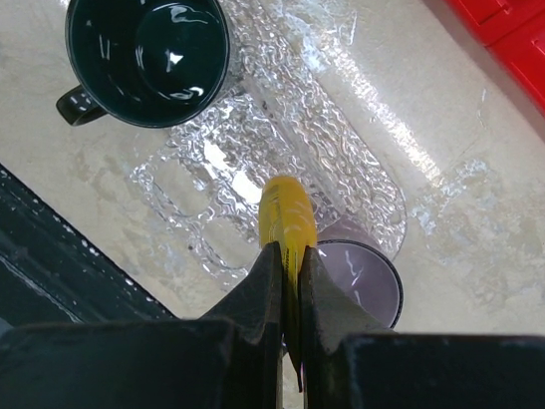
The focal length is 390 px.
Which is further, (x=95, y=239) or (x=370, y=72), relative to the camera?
(x=95, y=239)

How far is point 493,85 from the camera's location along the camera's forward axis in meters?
0.293

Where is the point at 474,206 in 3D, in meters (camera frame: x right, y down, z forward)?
(0.172, 0.002, 0.322)

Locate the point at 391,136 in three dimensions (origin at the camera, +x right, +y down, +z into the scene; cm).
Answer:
(9.5, -5.5, 30.9)

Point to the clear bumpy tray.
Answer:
(269,142)

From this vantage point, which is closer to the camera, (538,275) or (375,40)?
(375,40)

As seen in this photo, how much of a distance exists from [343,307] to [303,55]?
25.0cm

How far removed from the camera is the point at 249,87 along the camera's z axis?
0.303 meters

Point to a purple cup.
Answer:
[364,275]

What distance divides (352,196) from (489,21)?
0.156m

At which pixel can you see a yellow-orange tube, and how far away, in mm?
(289,215), 174 mm

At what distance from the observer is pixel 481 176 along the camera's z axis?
31.4cm

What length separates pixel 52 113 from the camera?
1.044 ft

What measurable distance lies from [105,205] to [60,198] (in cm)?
3.8

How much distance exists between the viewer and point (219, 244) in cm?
34.3

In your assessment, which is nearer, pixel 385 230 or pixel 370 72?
pixel 370 72

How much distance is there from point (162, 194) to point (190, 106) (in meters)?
0.114

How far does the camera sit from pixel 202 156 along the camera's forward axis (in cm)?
32.0

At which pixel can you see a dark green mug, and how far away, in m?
[146,41], 0.284 m

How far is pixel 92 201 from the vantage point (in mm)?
338

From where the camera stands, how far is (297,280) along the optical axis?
11.8 cm
